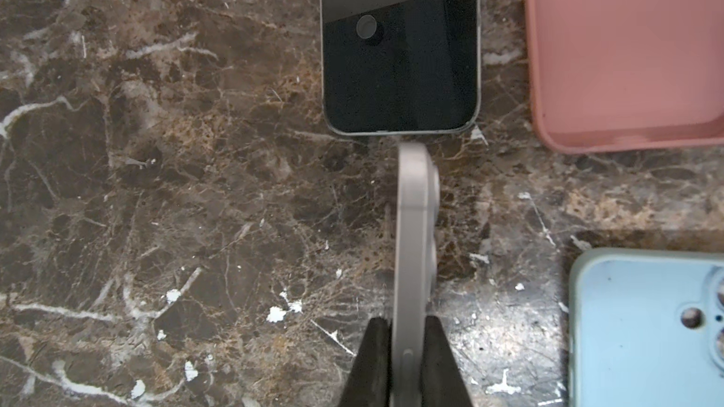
<question>how far to strafe and how far to raise or lower to aim at the pale blue phone case near (654, 383)</question>
<answer>right: 9.8 cm, down: 4.0 cm</answer>
<question>Relative to the gripper's current aim, how far over and up or down is the pink case near (645, 33)?</question>
<answer>right: 9.4 cm, up: 7.3 cm</answer>
<question>What's the along-axis gap between the gripper tips and the pink case near (645, 33)?</question>
<answer>approximately 6.6 cm</answer>
<question>What is the projected distance from the fingertips to the pale blue phone case near (654, 383) along the approach direction?</question>
<answer>approximately 0.9 cm</answer>
